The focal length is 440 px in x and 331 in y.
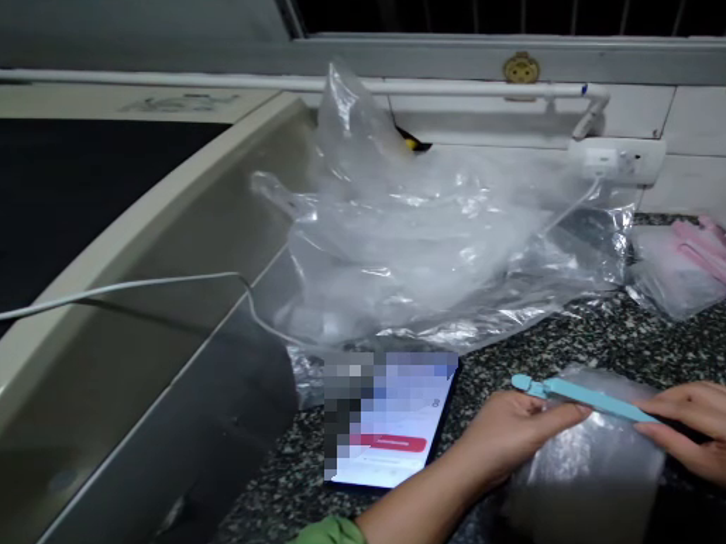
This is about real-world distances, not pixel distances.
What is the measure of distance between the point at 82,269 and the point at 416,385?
0.262 meters

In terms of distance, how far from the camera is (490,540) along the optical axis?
0.264m

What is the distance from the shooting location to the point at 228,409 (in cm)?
42.1

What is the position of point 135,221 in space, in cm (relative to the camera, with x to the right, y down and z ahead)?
(-13.9, -3.9, 35.9)

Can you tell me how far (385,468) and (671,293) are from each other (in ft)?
1.208

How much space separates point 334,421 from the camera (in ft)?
1.272

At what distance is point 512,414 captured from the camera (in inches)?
10.77

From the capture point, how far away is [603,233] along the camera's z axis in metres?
0.443

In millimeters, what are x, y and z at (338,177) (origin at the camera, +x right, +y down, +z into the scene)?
(-19, -128, 515)

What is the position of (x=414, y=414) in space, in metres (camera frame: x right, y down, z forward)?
(0.039, 0.155, 0.356)

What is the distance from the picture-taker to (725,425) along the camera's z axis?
0.208 metres

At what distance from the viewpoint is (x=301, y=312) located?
50.5 centimetres

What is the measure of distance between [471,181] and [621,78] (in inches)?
9.08

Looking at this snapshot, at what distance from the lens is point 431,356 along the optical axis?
41.5 centimetres

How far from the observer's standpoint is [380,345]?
1.468ft

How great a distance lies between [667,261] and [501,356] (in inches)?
10.16

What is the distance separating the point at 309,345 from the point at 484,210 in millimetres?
268
